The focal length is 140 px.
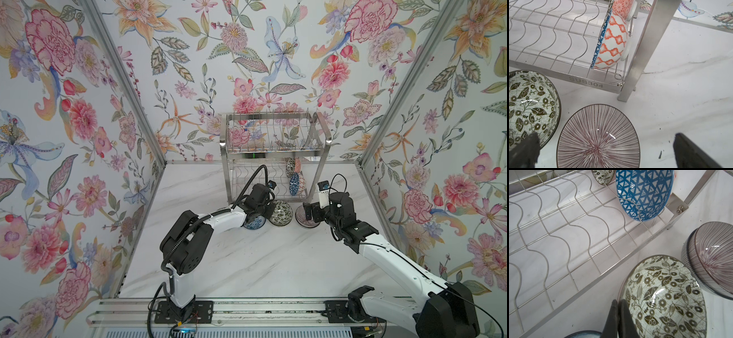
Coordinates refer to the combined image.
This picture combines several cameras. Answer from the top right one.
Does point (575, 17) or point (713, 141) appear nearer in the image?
point (713, 141)

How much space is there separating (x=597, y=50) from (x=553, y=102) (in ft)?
0.363

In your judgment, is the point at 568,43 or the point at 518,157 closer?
the point at 518,157

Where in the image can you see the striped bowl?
(597, 150)

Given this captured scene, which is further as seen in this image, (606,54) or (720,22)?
(720,22)

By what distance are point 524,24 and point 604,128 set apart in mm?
350

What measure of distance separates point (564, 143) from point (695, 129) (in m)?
0.254

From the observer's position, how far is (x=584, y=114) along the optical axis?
8.71 inches

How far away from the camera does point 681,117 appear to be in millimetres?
319

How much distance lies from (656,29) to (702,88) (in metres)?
0.275

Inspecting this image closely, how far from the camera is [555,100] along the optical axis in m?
0.215

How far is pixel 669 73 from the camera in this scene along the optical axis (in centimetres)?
35.8

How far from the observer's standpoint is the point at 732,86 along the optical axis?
1.222ft

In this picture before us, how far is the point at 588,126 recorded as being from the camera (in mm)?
235

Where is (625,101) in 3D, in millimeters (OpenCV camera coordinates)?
(7, 32, 304)

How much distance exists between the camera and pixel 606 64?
0.240 meters

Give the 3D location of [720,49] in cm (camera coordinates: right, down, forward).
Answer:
(28.4, -9.6, 42.1)

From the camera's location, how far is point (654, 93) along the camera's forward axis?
330mm
